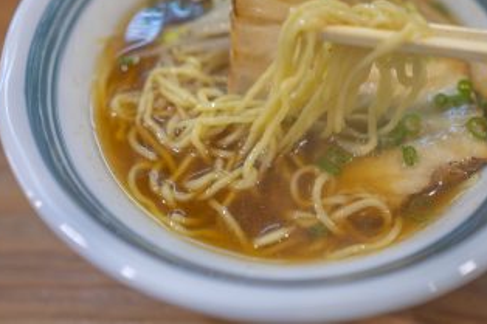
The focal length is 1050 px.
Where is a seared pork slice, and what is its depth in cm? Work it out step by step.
Pixel: (428, 146)
Opposite edges: (376, 193), (469, 75)
Apparent span = sqrt((469 - 376)^2 + (193 - 75)^2) = 150 px
Actual span: about 5.3 cm
Distance = focal length * actual span / apparent span = 1050 * 5.3 / 150 = 37.1 cm
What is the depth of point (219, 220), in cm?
36.5
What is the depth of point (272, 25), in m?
0.379
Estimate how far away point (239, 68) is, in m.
0.385
